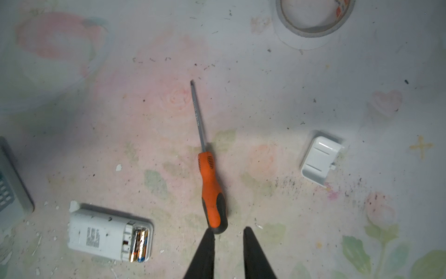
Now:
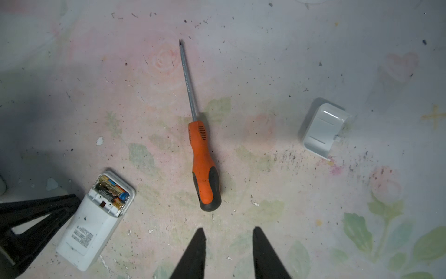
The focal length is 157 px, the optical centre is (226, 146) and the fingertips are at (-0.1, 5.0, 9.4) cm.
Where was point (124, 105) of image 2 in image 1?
[141, 136]
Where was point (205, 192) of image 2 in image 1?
[213, 217]
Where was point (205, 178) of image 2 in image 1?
[213, 204]
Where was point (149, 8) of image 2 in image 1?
[165, 54]
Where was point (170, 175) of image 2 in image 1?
[181, 199]
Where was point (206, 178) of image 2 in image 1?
[214, 204]
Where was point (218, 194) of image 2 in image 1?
[225, 218]
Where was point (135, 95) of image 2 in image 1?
[151, 127]
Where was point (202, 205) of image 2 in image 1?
[210, 228]
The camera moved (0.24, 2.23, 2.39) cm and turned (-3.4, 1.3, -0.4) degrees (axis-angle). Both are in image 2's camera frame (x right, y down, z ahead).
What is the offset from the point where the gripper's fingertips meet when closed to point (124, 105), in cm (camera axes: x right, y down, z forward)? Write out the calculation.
Same point in image 1: (141, 136)
Lens distortion: small, but non-square pixels can throw off triangulation
Depth ≈ 21.5 cm
Right of the camera ≈ -14.0 cm
Down from the camera ≈ -5.2 cm
Offset = (right, down, depth) - fingertips = (-14.0, -5.2, 21.5) - (-0.1, 5.0, 9.4) = (-13.9, -10.2, 12.1) cm
Would closing now pinch that exact spot? no
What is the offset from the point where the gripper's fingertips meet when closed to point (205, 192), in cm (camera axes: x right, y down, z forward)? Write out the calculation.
Same point in image 1: (213, 217)
Lens distortion: small, but non-square pixels can throw off triangulation
Depth ≈ 17.8 cm
Right of the camera ≈ -2.4 cm
Down from the camera ≈ 4.9 cm
Offset = (right, down, depth) - fingertips = (-2.4, 4.9, 17.8) - (-0.1, 5.0, 9.4) = (-2.3, -0.1, 8.4) cm
Would closing now pinch that exact spot? no
